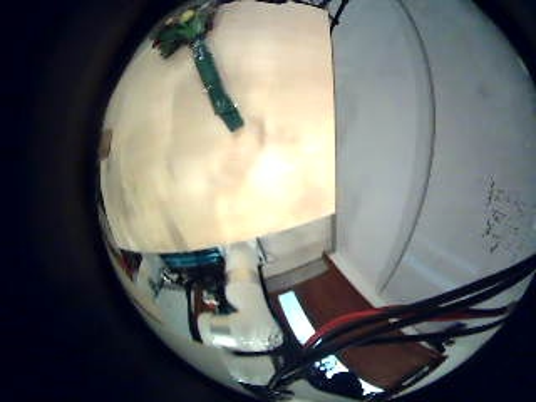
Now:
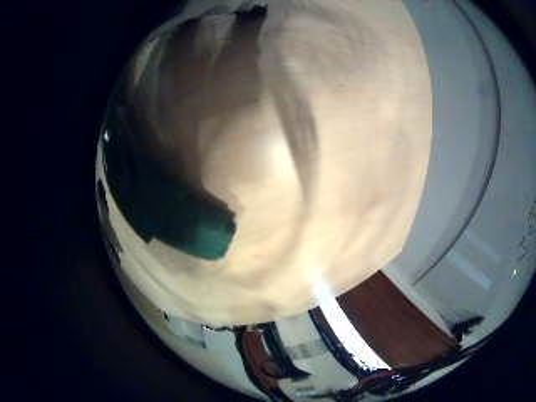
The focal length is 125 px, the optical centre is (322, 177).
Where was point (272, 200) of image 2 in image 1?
[255, 125]
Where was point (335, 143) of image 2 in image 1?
[275, 115]
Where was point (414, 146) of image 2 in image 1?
[315, 125]
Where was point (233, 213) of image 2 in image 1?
[244, 125]
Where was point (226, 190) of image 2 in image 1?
[245, 118]
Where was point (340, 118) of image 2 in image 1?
[278, 109]
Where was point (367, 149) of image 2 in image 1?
[287, 119]
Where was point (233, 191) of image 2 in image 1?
[247, 119]
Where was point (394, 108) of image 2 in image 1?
[300, 108]
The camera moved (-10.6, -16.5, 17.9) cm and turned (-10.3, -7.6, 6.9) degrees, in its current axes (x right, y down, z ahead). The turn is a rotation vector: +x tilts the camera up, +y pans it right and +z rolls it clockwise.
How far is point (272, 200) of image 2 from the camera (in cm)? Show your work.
Same point in image 1: (255, 125)
Lens distortion: too large to triangulate
Depth by eye ≈ 7.5 cm
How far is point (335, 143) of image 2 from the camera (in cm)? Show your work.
Same point in image 1: (275, 115)
Lens distortion: too large to triangulate
Depth by eye ≈ 8.0 cm
